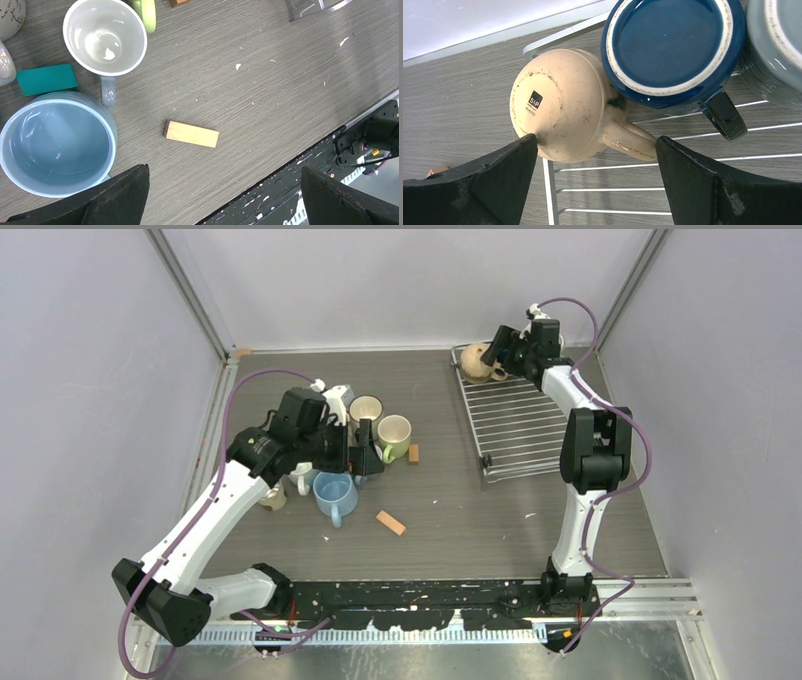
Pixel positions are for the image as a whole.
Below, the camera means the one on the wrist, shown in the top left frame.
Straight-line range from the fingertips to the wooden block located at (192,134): 21.7 cm.
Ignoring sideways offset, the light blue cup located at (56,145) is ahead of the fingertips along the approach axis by 9.9 cm.
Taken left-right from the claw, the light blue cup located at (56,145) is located 19.5 cm left.
